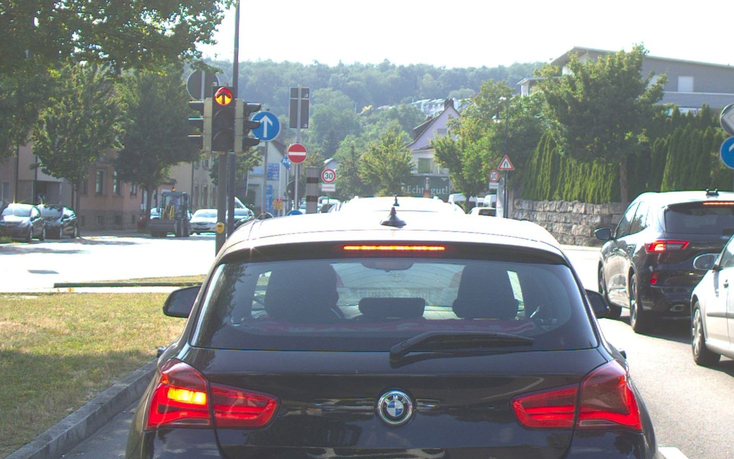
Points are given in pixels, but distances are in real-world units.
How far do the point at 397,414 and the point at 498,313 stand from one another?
2.32ft

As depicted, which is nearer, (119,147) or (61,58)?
(61,58)

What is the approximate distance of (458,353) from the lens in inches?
195

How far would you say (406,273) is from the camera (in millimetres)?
5126

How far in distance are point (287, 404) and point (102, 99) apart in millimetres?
73043

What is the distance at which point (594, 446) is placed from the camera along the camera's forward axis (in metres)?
4.92

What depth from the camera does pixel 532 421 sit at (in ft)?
16.1

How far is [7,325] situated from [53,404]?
23.0 ft

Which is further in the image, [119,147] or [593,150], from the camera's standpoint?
[119,147]

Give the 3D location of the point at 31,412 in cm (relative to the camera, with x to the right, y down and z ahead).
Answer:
(-214, 116, 1060)

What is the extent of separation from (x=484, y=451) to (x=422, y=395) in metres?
0.25

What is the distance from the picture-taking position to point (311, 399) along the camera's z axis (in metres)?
4.88

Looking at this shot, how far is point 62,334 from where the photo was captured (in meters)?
16.9

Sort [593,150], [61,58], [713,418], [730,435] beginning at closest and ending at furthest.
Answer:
[730,435] → [713,418] → [61,58] → [593,150]

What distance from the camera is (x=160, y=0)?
53.1ft

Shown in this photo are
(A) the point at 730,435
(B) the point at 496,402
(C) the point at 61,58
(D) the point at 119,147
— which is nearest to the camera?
(B) the point at 496,402

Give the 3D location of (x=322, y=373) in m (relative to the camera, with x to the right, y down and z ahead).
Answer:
(-0.13, 0.43, 4.94)

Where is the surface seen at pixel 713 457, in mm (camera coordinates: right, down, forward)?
(2047, 1338, 9760)

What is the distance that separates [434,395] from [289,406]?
0.44 metres

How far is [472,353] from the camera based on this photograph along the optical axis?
4.86 m

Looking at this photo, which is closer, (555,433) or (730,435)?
(555,433)

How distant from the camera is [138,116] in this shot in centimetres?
7795

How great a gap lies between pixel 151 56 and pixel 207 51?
2.01ft
